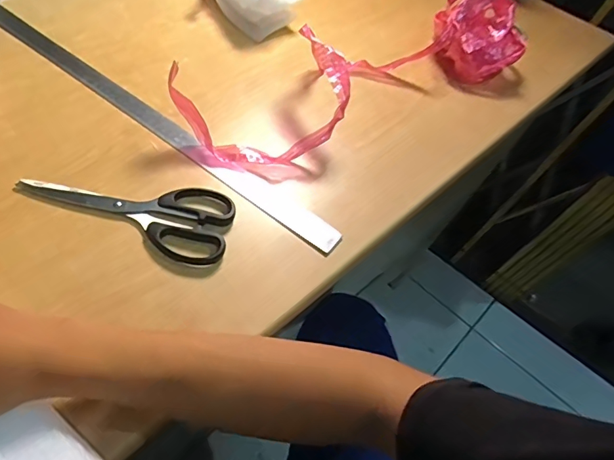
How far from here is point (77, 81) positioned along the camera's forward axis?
0.493m

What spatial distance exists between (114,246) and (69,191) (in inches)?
3.10

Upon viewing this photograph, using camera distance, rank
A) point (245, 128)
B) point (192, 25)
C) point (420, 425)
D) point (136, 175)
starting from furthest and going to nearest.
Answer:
point (192, 25), point (245, 128), point (136, 175), point (420, 425)

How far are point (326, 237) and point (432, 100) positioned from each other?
0.285 metres

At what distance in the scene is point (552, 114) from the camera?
1.158m

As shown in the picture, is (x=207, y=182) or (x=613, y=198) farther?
(x=613, y=198)

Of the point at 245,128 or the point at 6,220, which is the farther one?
the point at 245,128

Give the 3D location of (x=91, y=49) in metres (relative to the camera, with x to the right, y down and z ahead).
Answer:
(-0.269, -0.227, 0.536)

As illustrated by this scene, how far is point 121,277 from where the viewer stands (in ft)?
1.178

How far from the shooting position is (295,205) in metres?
0.462

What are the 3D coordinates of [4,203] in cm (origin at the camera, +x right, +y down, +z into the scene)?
(-27.7, -2.5, 37.7)

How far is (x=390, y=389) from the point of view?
1.012 ft

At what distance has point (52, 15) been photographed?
0.569 metres

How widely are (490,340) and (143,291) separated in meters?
1.240

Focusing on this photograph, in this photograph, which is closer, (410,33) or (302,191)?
(302,191)

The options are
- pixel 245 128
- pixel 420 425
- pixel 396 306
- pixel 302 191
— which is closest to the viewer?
pixel 420 425

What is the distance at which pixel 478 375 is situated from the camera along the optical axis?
53.21 inches

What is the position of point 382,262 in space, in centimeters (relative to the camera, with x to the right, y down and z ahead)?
(20.7, 9.5, 140.6)

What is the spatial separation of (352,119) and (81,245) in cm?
33.9

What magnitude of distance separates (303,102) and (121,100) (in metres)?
0.219

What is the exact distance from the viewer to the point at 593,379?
139.5 centimetres

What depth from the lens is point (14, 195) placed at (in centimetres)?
38.4

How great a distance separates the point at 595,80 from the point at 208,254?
96.3 centimetres
